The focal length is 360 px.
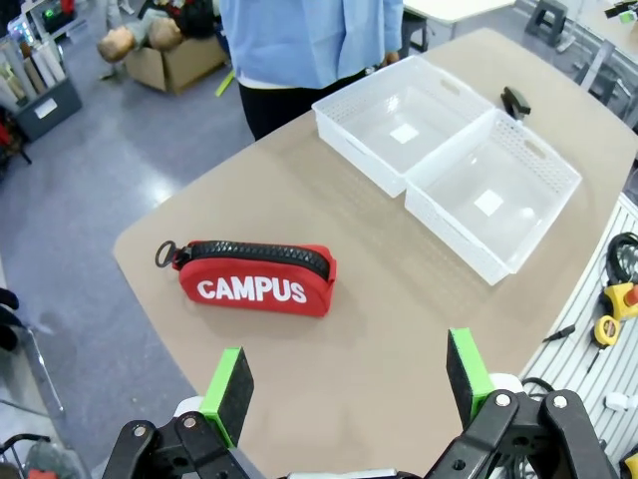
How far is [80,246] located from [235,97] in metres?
1.274

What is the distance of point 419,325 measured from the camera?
49.3 centimetres

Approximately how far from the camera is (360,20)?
644 mm

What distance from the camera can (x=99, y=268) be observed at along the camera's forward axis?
5.076 feet

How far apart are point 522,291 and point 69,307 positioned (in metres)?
1.815

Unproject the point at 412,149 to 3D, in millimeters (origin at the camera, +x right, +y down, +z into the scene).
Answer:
(170, -180, 650)

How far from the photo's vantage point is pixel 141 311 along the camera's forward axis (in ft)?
4.771

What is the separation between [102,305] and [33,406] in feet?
2.073

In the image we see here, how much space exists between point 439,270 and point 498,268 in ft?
0.313

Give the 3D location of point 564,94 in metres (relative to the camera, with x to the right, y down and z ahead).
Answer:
(0.667, -0.414, 0.774)

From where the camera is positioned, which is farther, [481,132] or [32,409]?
[32,409]

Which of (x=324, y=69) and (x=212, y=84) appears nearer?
(x=324, y=69)

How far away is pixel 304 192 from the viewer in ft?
1.976

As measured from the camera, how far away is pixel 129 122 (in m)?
2.035

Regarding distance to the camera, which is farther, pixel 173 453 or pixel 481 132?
pixel 481 132

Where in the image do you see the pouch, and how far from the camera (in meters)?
[257,278], 0.468 meters

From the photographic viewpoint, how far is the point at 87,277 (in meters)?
1.522

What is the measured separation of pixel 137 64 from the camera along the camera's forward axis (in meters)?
2.051
